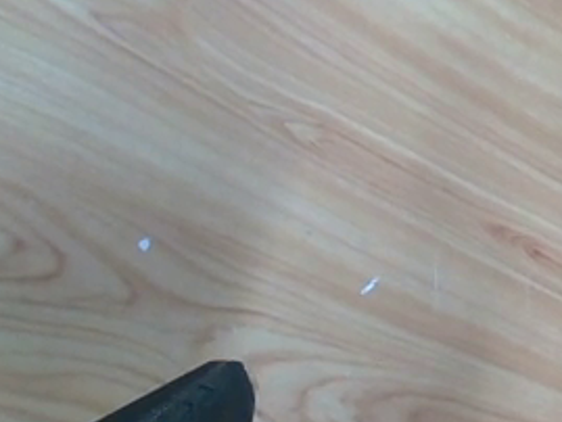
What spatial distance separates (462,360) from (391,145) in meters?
0.069

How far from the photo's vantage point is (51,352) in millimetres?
227

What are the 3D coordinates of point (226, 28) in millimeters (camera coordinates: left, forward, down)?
(13, 260, -49)

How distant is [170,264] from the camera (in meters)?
0.242

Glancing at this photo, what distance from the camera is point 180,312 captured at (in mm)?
240

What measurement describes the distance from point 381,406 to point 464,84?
0.106 meters

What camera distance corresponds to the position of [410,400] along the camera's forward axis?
10.29 inches

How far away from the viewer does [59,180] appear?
235 millimetres

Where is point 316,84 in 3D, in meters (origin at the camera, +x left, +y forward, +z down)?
(-0.011, 0.268, -0.036)

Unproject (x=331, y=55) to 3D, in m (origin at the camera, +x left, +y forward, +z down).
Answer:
(-0.016, 0.271, -0.045)

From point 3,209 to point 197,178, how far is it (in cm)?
4.7

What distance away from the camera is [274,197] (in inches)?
10.09

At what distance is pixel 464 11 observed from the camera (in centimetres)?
29.4

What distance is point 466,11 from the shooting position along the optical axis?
0.966ft

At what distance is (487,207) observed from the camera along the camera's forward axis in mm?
285

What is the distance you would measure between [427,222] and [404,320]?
0.103 ft

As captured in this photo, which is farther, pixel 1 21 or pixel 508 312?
pixel 508 312

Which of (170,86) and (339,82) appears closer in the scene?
(170,86)

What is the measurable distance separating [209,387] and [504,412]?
0.165 meters

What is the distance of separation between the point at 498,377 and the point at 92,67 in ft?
0.476
